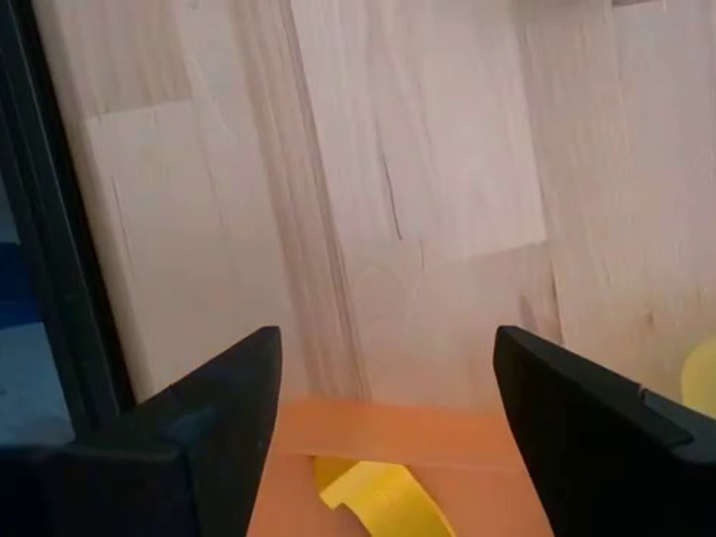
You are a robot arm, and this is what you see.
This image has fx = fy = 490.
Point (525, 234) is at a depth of 21.9 centimeters.
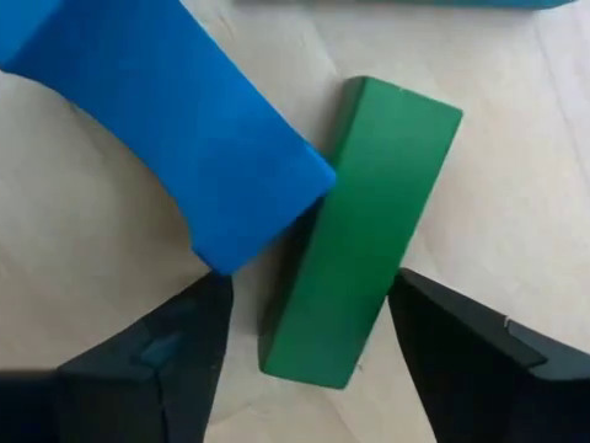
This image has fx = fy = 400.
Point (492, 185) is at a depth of 10.5 centimeters.
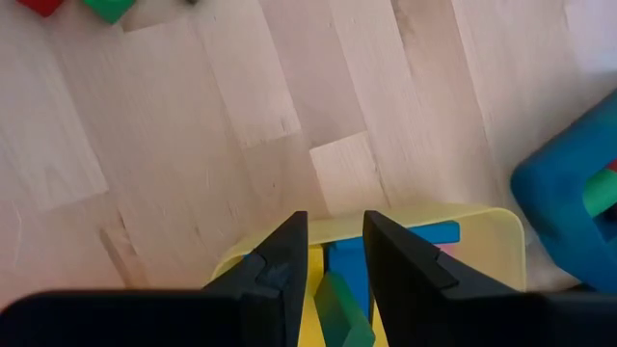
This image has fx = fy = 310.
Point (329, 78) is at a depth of 23.1 centimeters.
